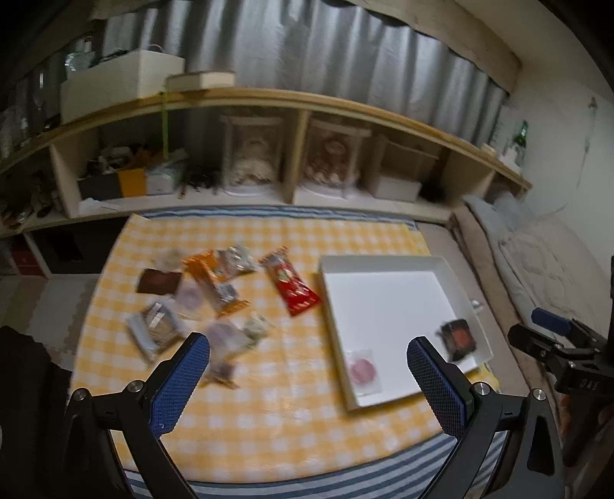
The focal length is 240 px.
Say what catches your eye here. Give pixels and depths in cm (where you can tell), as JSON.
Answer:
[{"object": "yellow checked cloth", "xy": [268, 415], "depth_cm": 28.9}, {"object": "long red packet", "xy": [291, 286], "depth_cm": 42.7}, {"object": "orange packet", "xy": [215, 284], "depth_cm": 38.6}, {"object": "brown square packet", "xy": [159, 282], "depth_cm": 37.4}, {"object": "grey curtain", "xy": [307, 46]}]

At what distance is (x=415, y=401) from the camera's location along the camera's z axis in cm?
32.9

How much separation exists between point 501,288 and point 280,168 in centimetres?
71.3

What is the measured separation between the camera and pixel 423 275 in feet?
1.78

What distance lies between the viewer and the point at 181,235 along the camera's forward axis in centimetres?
46.8

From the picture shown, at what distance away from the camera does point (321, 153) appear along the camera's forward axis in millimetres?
651

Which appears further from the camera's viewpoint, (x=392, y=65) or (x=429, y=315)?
(x=392, y=65)

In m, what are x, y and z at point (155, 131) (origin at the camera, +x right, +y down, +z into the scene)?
(-0.488, -0.437, 0.590)

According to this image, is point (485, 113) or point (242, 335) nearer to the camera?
point (242, 335)

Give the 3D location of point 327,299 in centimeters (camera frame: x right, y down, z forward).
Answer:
(3.6, 5.7, 41.1)

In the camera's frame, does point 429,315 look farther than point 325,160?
No

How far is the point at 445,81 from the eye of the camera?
642 millimetres

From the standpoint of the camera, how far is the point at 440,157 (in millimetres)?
842

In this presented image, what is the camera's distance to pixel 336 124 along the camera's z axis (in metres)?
0.55

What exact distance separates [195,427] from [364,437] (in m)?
0.23

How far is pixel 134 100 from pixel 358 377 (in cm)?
68.5

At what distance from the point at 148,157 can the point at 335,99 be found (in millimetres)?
518

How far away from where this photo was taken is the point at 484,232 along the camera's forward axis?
60.3 cm
